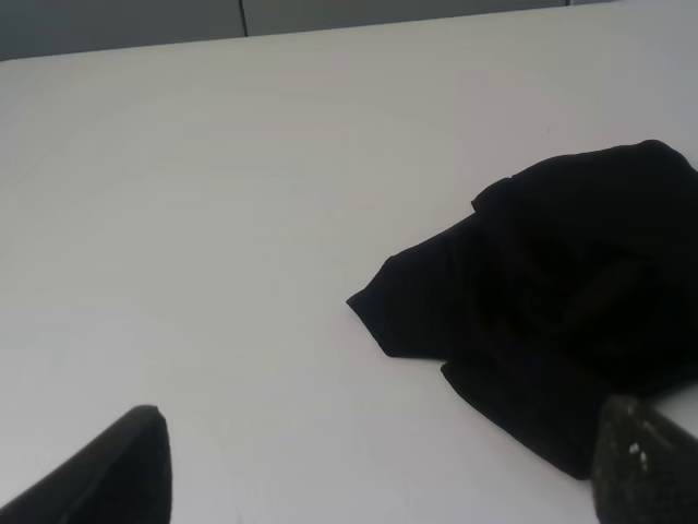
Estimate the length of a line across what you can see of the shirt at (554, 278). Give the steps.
Actual size ≈ 15.9 cm
Edge pixels: (480, 193), (656, 393)
Size in the image = sqrt((656 - 480)^2 + (393 - 193)^2) = 266 px
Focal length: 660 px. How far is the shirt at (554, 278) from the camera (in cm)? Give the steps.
Distance = focal length * actual size / size in the image = 660 * 15.9 / 266 = 39.5 cm
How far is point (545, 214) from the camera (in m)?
0.453
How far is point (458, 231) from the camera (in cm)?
44.5
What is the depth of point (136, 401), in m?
0.418
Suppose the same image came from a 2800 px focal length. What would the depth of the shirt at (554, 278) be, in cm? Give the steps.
Distance = focal length * actual size / size in the image = 2800 * 15.9 / 266 = 167.4 cm
